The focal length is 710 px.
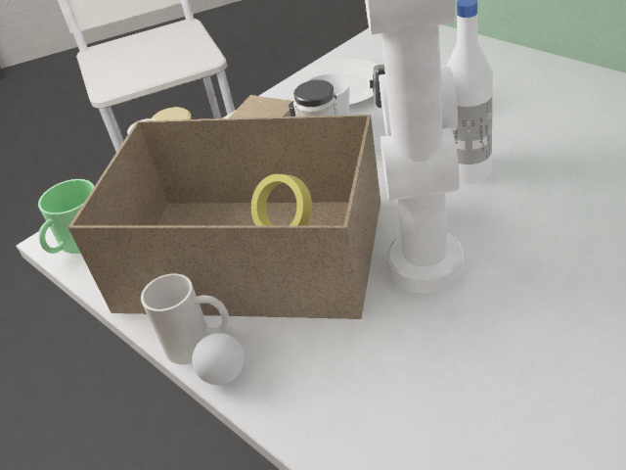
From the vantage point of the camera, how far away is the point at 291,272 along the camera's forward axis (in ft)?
3.149

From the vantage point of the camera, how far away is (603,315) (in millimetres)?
935

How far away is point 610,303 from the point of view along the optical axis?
0.949 meters

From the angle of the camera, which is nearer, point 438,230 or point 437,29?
point 437,29

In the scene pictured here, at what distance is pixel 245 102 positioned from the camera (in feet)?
4.613

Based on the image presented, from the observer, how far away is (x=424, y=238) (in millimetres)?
972

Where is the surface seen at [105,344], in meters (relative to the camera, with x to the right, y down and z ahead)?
(-0.594, 0.313, 2.083)

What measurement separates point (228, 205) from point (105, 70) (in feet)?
4.400

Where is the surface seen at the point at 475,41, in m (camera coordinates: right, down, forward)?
(0.241, -0.286, 1.047)

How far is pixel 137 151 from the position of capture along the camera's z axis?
1157 millimetres

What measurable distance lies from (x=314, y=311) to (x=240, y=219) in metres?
0.269

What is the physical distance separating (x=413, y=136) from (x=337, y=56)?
30.90 inches

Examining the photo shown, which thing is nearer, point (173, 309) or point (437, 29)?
point (437, 29)

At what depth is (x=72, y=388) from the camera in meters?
1.978

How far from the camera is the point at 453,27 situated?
1618 millimetres

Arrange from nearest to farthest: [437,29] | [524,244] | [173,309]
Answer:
1. [437,29]
2. [173,309]
3. [524,244]

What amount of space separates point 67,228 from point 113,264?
205mm

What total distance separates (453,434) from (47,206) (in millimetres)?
761

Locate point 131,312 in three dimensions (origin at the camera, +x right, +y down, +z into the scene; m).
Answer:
(-0.269, 0.116, 1.078)

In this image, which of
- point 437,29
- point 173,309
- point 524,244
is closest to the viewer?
point 437,29

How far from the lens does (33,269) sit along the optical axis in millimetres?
2386

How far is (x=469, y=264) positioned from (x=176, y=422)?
1071 millimetres

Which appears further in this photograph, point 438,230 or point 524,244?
point 524,244
